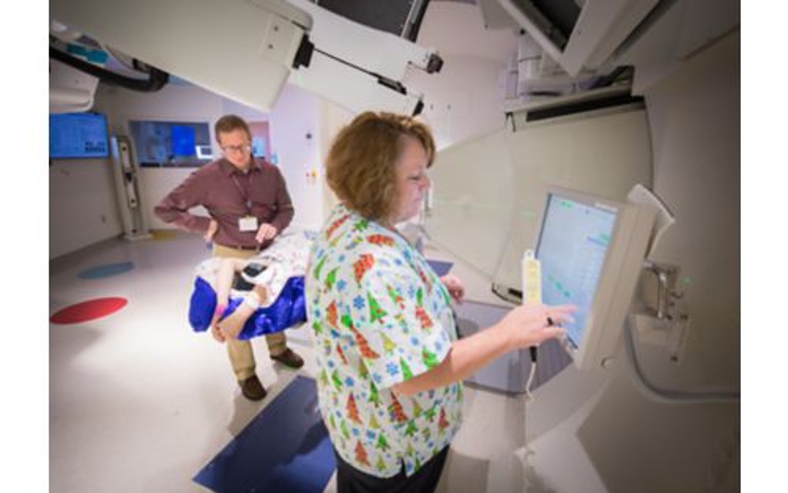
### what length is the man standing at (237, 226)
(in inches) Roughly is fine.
62

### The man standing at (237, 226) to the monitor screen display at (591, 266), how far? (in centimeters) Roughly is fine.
190

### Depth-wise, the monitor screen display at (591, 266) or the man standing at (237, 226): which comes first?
monitor screen display

